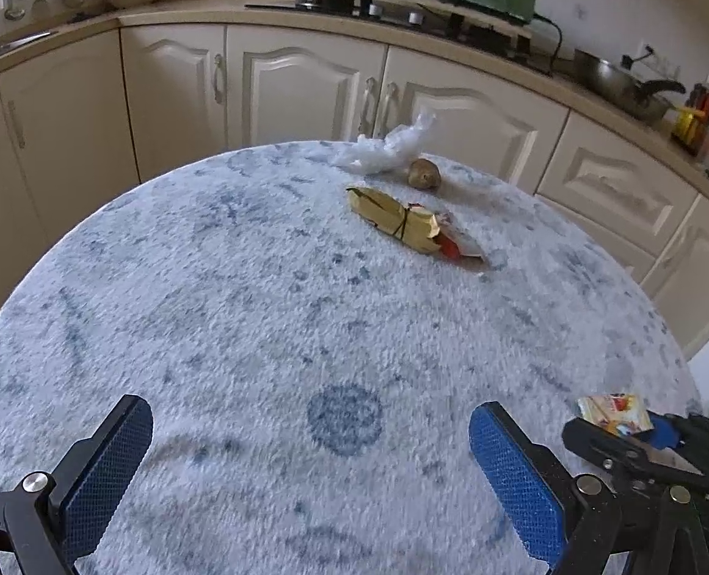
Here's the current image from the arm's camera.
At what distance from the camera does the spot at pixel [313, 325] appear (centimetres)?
22.3 centimetres
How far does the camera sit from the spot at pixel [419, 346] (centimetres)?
22.6 centimetres
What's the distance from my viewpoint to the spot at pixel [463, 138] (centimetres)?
78.8 centimetres
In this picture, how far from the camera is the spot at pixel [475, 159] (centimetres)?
81.1 centimetres
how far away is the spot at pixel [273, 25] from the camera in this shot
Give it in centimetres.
71.7 centimetres
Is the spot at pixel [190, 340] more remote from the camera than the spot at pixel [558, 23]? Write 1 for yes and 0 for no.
0
